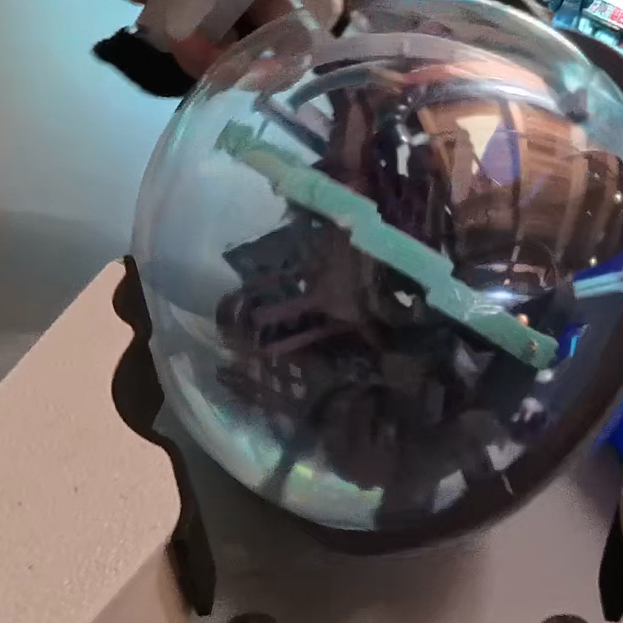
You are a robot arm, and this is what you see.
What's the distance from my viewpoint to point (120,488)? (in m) Approximately 0.079 m.
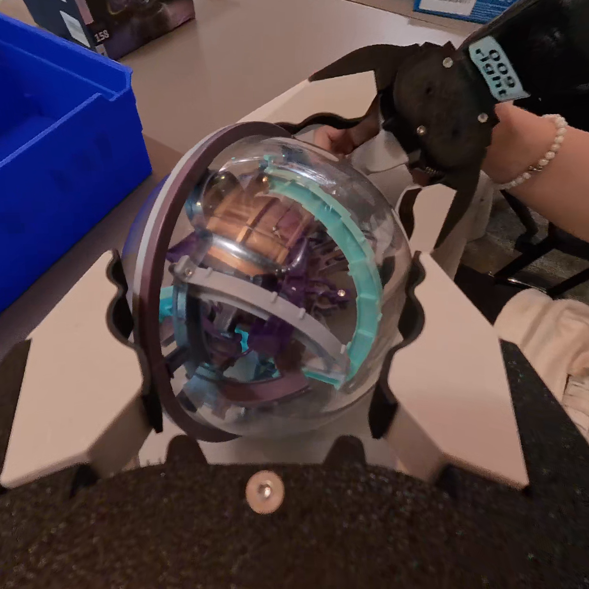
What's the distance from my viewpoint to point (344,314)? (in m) Approximately 0.127 m.
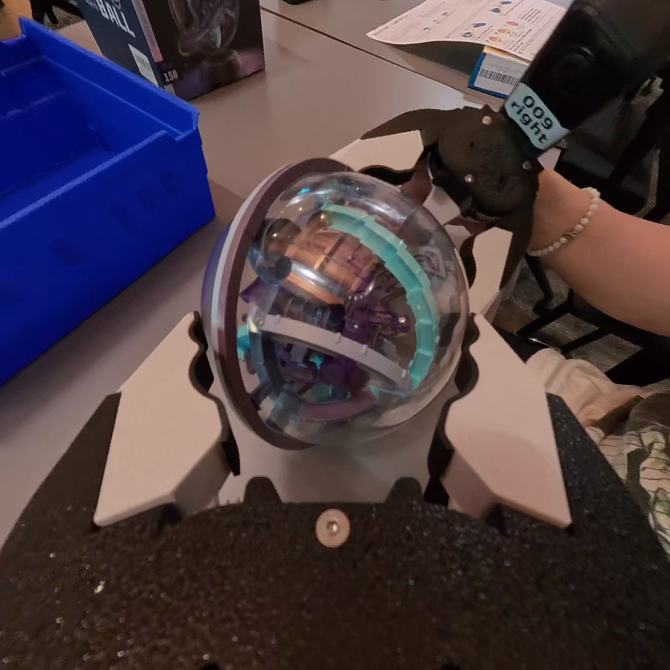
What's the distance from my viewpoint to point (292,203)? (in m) Approximately 0.122 m.
